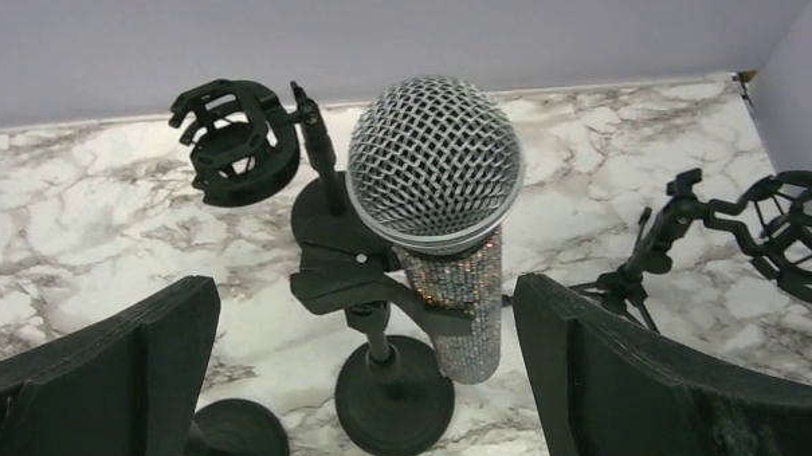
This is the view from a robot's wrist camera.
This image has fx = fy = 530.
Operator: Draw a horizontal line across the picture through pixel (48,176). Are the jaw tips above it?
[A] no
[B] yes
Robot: A
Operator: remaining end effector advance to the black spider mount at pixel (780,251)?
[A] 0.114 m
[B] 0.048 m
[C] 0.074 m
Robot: A
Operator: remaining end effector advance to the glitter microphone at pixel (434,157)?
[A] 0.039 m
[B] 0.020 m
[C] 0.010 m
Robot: B
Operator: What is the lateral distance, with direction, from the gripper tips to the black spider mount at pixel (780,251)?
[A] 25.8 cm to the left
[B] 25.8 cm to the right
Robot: B
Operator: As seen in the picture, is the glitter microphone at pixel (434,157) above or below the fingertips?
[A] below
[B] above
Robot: B
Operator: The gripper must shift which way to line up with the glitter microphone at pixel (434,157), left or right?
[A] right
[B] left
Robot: A
